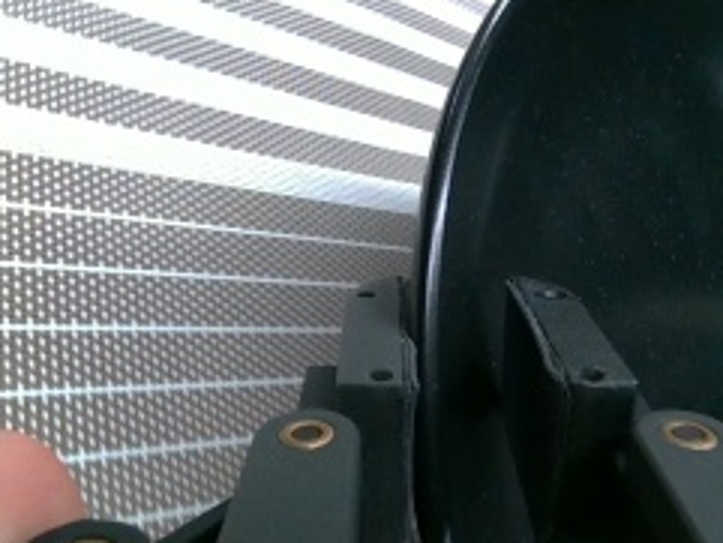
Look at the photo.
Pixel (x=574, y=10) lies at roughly 16.4 cm from the camera.
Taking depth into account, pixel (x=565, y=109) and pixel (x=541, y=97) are 0.9 cm apart.
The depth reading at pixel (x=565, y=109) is 16.7 cm.
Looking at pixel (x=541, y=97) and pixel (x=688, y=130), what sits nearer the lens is pixel (x=541, y=97).
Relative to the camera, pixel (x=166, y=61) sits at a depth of 16.9 cm.
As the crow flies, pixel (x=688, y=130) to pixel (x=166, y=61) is 15.0 cm.
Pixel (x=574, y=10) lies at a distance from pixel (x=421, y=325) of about 11.5 cm.
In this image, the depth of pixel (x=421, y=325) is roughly 8.9 cm.
